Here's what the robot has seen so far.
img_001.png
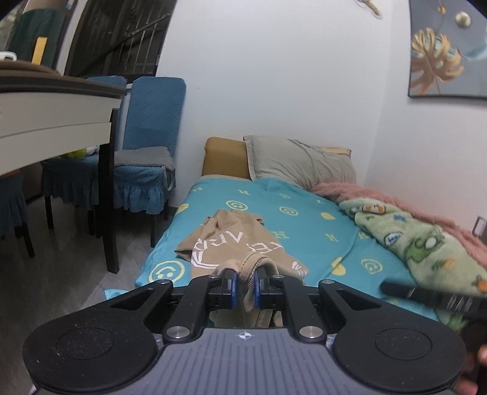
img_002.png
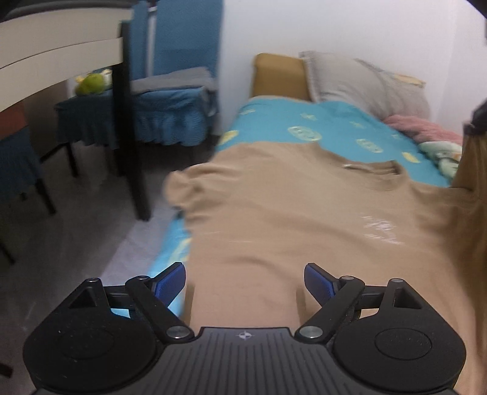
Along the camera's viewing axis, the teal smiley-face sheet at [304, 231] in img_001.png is 70.7 centimeters out.
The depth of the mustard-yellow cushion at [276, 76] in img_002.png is 86.0 centimeters.
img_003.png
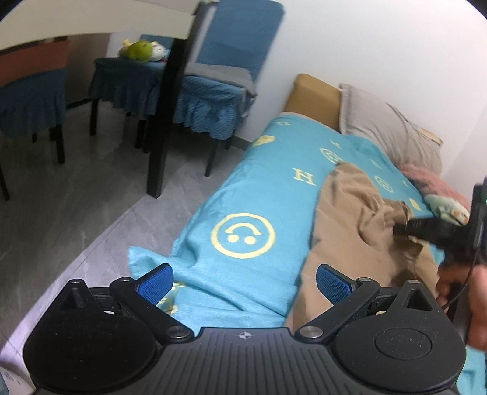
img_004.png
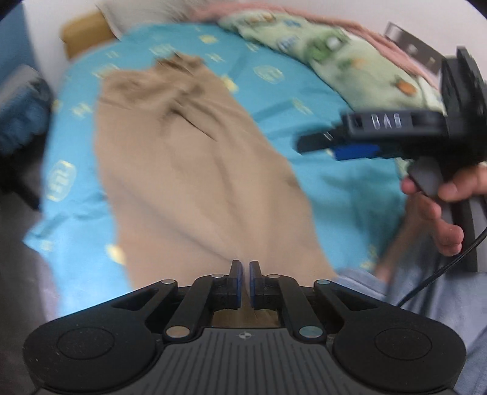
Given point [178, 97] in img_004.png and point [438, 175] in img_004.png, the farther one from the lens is point [178, 97] in img_004.png.
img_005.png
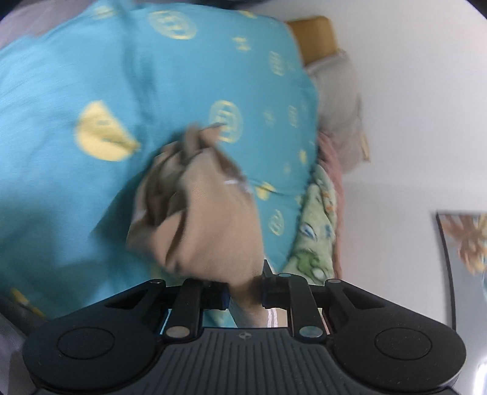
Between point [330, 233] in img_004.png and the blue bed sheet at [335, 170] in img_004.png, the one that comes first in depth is point [330, 233] in img_004.png.
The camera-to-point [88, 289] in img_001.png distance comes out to 73.5 centimeters.
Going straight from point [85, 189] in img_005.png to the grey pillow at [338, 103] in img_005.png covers 113.0 centimeters.
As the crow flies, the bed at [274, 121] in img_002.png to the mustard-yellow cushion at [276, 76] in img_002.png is 44.2 centimeters.
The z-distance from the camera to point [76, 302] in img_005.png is 16.2 centimeters.
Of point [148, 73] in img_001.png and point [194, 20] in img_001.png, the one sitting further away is point [148, 73] in img_001.png.
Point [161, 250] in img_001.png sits 48.7 centimeters from the camera.
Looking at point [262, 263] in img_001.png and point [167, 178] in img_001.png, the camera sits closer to point [262, 263] in img_001.png.
